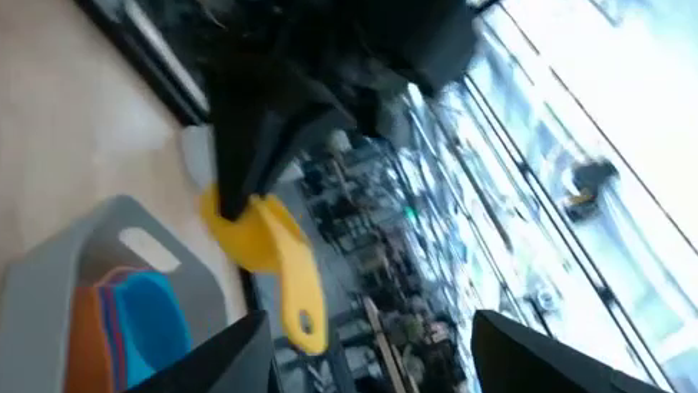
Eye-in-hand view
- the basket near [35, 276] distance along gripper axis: 5.9 in
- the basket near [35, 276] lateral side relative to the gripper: left
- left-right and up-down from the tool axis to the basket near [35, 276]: left 7.1 in; down 2.1 in
